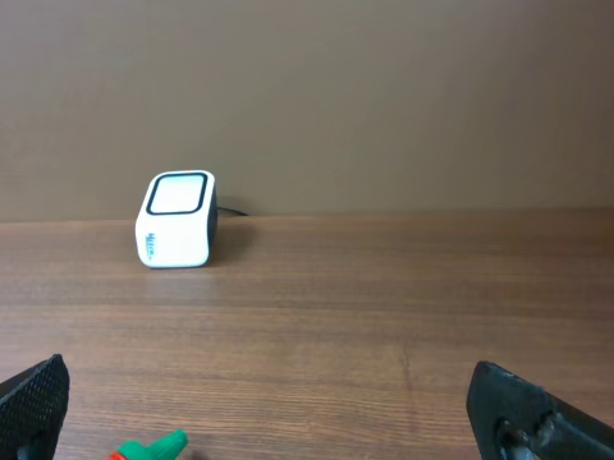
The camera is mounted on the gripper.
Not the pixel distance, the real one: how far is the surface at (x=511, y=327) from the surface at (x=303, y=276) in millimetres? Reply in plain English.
Straight line: 209 millimeters.
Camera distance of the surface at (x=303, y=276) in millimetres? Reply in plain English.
Maybe 476 millimeters.
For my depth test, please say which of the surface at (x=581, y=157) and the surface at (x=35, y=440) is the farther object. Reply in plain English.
The more distant is the surface at (x=581, y=157).
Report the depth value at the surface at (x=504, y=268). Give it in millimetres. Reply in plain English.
480 millimeters from the camera.
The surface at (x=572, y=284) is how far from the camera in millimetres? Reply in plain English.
I'd estimate 450 millimeters.
